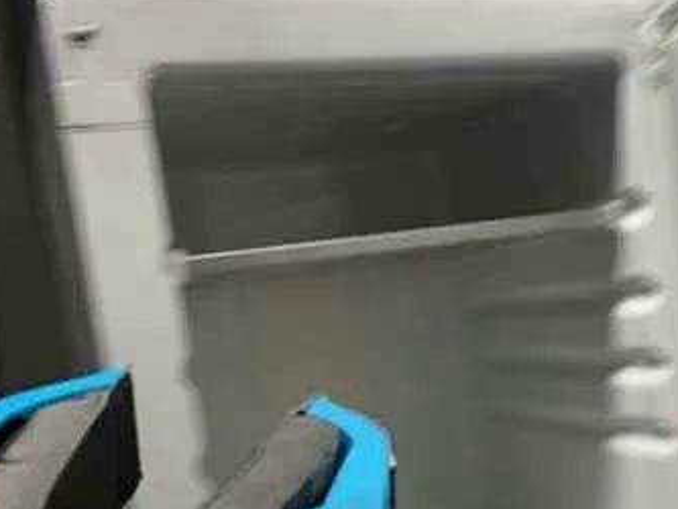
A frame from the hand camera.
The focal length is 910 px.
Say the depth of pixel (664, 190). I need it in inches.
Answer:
The camera sees pixel (664, 190) at a depth of 17.5in.
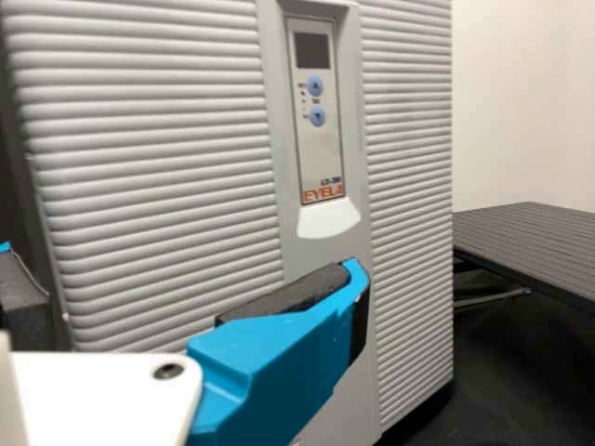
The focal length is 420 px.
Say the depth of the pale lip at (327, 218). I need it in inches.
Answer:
The camera sees the pale lip at (327, 218) at a depth of 10.8in.
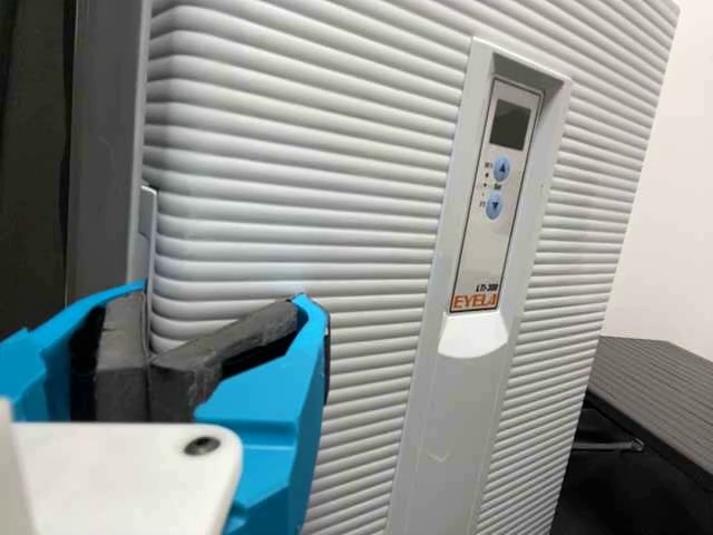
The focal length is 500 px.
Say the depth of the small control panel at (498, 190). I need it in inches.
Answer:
The camera sees the small control panel at (498, 190) at a depth of 9.7in.
